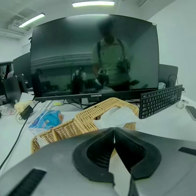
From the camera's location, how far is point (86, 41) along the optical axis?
0.236 metres

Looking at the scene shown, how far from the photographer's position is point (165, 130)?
0.206 meters

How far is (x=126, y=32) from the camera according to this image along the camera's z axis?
0.705 ft

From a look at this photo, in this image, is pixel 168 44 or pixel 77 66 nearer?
pixel 77 66

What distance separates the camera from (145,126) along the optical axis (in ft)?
0.834

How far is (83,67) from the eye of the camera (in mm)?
270

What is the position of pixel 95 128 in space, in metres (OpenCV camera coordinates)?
(-0.006, 0.073, 0.171)

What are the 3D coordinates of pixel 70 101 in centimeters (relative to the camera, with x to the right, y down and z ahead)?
(-17.5, 2.5, 45.5)

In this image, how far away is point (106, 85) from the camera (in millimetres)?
289

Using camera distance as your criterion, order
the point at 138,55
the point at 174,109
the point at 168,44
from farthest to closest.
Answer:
1. the point at 168,44
2. the point at 174,109
3. the point at 138,55

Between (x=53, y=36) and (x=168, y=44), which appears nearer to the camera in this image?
(x=53, y=36)

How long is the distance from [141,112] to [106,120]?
0.605ft

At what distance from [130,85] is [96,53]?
0.191 m

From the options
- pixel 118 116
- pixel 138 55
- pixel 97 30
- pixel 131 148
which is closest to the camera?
pixel 131 148

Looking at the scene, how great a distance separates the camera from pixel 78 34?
0.227m

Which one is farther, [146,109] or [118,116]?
[146,109]

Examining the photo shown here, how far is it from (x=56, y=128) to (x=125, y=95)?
0.282 m

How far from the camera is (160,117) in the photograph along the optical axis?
274 millimetres

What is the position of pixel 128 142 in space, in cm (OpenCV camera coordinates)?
(3.5, 5.4, 7.5)

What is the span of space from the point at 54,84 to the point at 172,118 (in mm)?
570

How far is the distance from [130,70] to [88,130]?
265 mm

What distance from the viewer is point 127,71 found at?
269 millimetres

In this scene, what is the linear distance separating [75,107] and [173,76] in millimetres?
714
